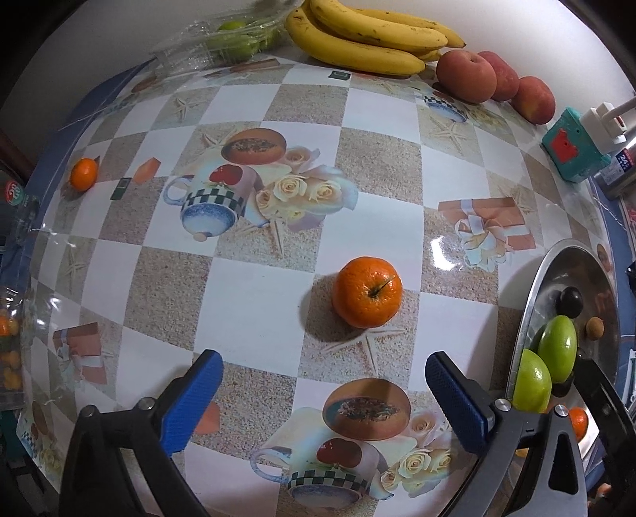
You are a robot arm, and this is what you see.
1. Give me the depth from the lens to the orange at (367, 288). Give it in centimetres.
about 11.4 centimetres
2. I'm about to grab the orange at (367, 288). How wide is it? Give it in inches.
about 1.4 inches
